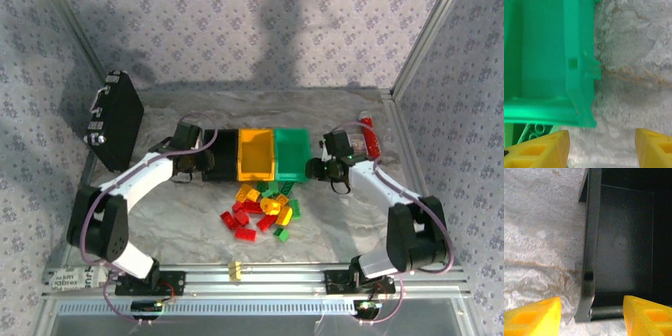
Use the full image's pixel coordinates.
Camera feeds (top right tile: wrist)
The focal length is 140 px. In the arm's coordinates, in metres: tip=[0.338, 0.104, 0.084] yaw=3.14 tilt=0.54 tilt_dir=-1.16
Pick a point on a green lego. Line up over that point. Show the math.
Green lego: pixel (536, 131)
Where the gripper would land: (616, 117)
Offset right in the picture: about -0.091 m
Offset up in the picture: about -0.015 m
Picture right, in the arm's axes = (cos(yaw), sin(yaw)) = (cos(3.14), sin(3.14)) = (-1.000, 0.002)
Picture up, in the arm's axes = (-sin(yaw), cos(yaw)) = (-0.002, -1.000)
Move = offset right * picture right + offset up * picture up = -0.091 * (-1.000, 0.002) + (-0.015) * (-0.002, -1.000) = (0.091, 0.015) m
Goal = tip + move = (0.338, 0.104) + (0.091, 0.015) = (0.429, 0.119) m
Distance to move = sqrt(0.091^2 + 0.015^2) = 0.092 m
Lined up already (within 0.02 m)? 0.092 >= 0.02, so no
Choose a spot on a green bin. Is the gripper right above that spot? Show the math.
Green bin: pixel (541, 52)
Where the gripper would land: (616, 117)
Offset right in the picture: about -0.092 m
Offset up in the picture: about 0.081 m
Picture right, in the arm's axes = (cos(yaw), sin(yaw)) = (cos(3.14), sin(3.14)) = (-1.000, 0.002)
Picture up, in the arm's axes = (-sin(yaw), cos(yaw)) = (-0.002, -1.000)
Move = offset right * picture right + offset up * picture up = -0.092 * (-1.000, 0.002) + 0.081 * (-0.002, -1.000) = (0.092, -0.081) m
Goal = tip + move = (0.338, 0.104) + (0.092, -0.081) = (0.430, 0.023) m
Distance to move = sqrt(0.092^2 + (-0.081)^2) = 0.123 m
Lined up (within 0.02 m)? 0.123 >= 0.02, so no
